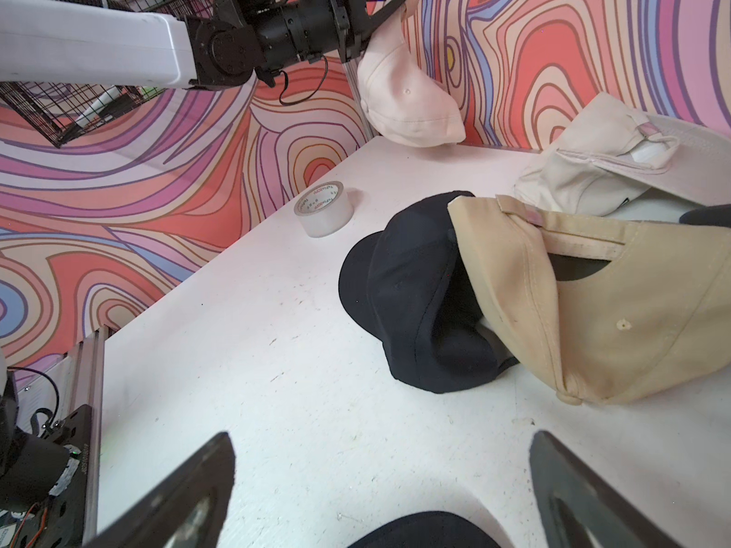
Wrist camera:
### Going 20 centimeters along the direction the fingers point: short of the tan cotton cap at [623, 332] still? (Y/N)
N

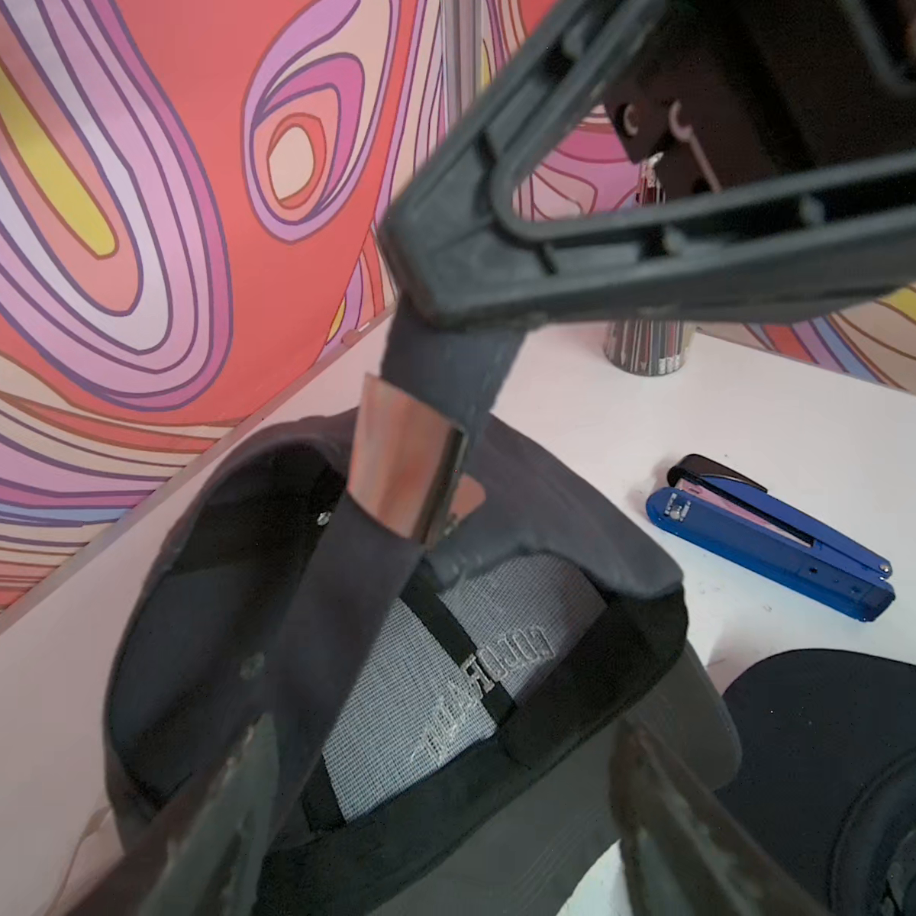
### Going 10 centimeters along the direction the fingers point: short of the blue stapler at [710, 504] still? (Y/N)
Y

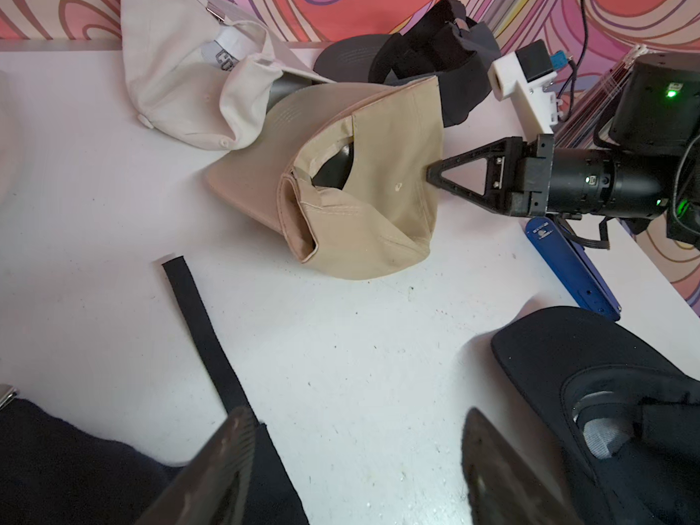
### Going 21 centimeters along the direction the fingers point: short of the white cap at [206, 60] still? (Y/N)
Y

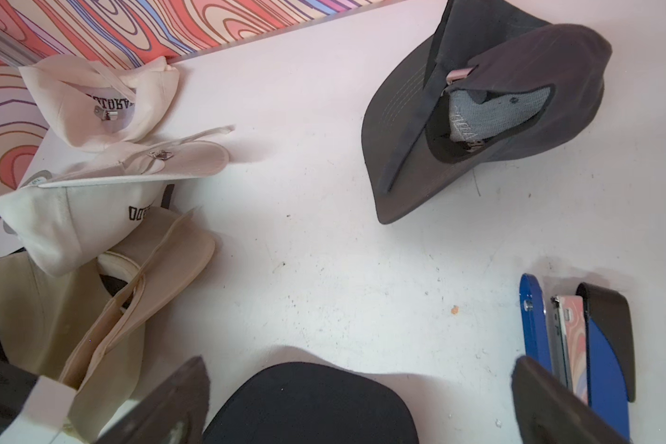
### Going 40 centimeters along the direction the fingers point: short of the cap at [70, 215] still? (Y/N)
N

